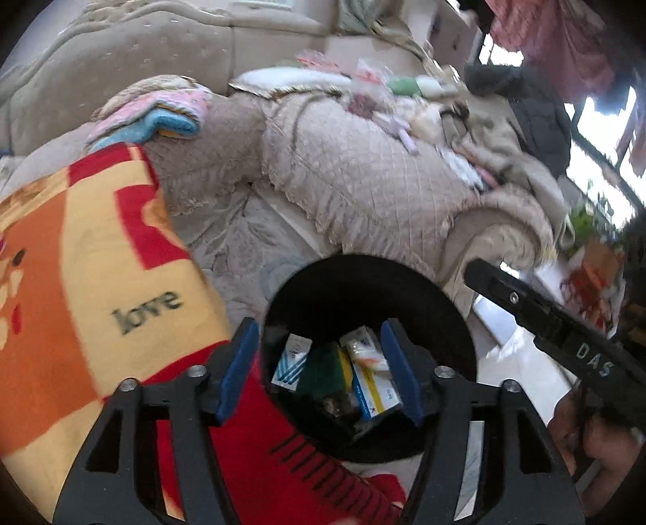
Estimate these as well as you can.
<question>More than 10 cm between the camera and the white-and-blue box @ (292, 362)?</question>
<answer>Yes.</answer>
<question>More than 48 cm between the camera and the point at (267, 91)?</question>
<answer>Yes.</answer>
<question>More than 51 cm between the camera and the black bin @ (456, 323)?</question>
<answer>No.</answer>
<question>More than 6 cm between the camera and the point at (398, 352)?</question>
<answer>Yes.</answer>
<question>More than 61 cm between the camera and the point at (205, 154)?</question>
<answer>Yes.</answer>
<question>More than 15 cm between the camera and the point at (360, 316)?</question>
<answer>Yes.</answer>
